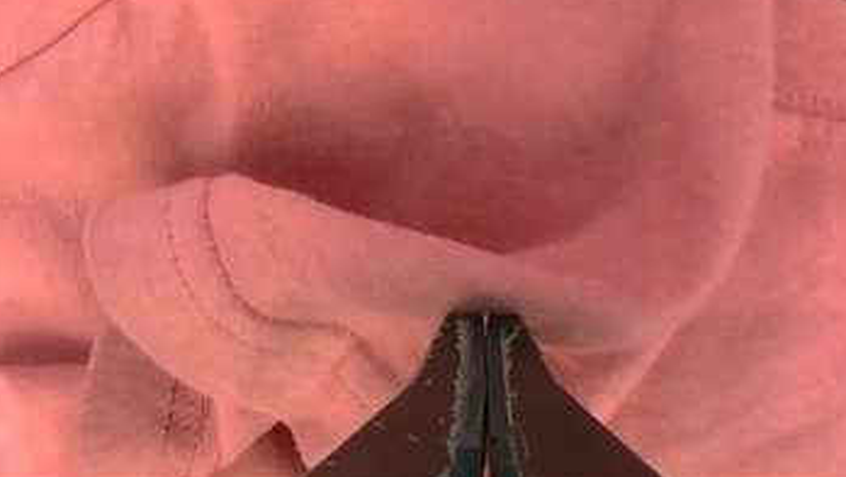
<question>how far ahead of the gripper tips is the cloth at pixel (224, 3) along its axis
Answer in mm. Roughly is fine. Tell me briefly.</question>
<answer>About 40 millimetres, forward only.</answer>
<question>Sideways adjustment for the cloth, in mm? Roughly is fine. Tell me briefly.</question>
<answer>41 millimetres to the left.</answer>
